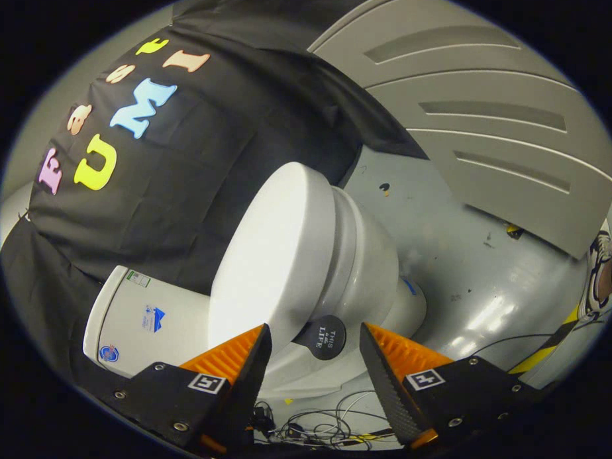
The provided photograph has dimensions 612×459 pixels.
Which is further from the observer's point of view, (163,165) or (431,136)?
(163,165)

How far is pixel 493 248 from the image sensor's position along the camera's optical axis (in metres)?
0.40

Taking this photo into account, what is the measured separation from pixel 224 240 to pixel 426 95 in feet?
3.70

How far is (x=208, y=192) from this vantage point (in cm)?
99.9

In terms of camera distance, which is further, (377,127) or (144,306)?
(377,127)

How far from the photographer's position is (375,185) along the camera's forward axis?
0.91 m

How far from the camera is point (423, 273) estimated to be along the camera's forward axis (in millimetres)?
550

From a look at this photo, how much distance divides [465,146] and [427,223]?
40.9cm

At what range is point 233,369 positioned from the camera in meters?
0.07

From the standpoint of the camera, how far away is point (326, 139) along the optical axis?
1139mm

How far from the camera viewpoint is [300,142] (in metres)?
1.09

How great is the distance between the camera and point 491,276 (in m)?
0.37

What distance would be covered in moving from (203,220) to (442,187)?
3.609 ft

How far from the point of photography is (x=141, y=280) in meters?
0.43

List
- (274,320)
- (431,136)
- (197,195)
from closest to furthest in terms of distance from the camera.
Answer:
1. (274,320)
2. (431,136)
3. (197,195)

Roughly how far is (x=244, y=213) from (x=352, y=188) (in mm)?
580

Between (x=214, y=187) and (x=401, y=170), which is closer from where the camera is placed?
(x=401, y=170)

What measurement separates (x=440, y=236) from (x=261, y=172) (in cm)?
89.9

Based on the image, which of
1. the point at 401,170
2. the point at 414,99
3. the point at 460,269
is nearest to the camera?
the point at 414,99

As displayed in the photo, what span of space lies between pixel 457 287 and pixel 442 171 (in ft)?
1.14

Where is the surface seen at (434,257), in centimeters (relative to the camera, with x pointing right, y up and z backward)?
(37.8, -9.4, -54.3)

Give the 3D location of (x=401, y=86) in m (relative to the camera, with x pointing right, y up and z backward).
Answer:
(0.135, 0.242, -0.218)

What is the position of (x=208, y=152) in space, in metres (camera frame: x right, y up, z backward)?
(-0.495, 0.447, -0.932)
